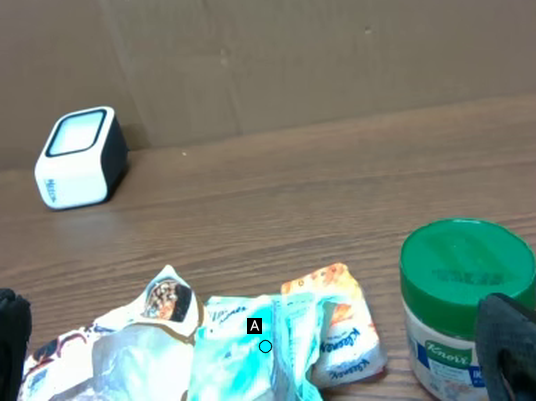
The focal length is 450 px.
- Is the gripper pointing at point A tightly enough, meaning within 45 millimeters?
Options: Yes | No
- No
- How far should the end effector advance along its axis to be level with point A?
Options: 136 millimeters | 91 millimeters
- 91 millimeters
